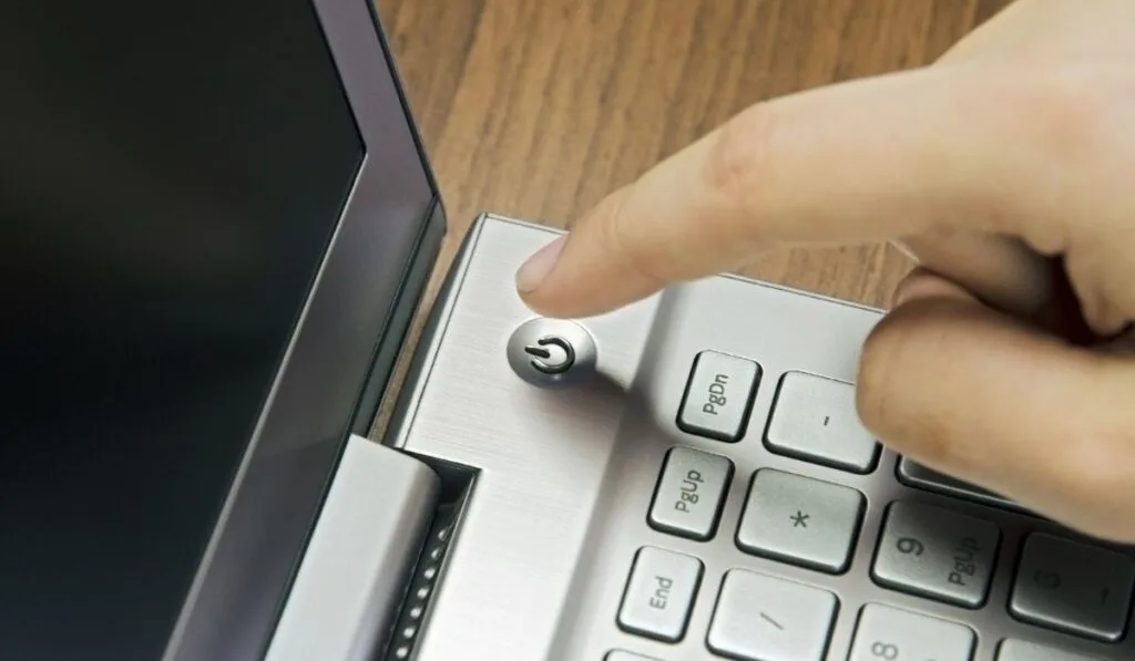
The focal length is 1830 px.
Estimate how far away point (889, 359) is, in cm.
20.6
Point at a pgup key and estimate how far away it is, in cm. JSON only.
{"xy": [691, 493], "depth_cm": 22.9}
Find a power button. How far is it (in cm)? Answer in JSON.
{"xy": [552, 351], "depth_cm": 23.8}
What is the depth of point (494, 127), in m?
0.28
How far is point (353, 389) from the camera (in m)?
0.24
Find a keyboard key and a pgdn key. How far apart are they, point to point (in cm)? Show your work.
Keyboard key: pixel (937, 554), depth ≈ 22.4 cm
Pgdn key: pixel (718, 395), depth ≈ 23.5 cm
Difference in the image plane ≈ 3.2 cm
Depth difference = 23.5 - 22.4 = 1.1 cm
Distance = √(difference in the image plane² + depth difference²) = √(3.2² + 1.1²) = 3.4 cm
